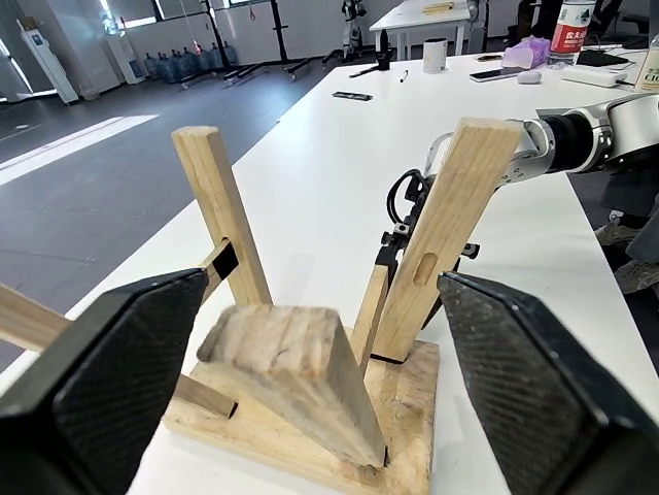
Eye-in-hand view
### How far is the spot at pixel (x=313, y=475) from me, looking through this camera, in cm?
about 24 cm

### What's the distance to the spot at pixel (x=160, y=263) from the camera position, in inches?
about 19 in

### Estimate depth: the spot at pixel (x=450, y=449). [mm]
about 251 mm

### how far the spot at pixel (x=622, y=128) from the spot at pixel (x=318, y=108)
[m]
about 0.82 m

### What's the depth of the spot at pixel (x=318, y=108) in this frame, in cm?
about 98 cm

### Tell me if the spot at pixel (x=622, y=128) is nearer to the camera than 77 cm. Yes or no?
yes

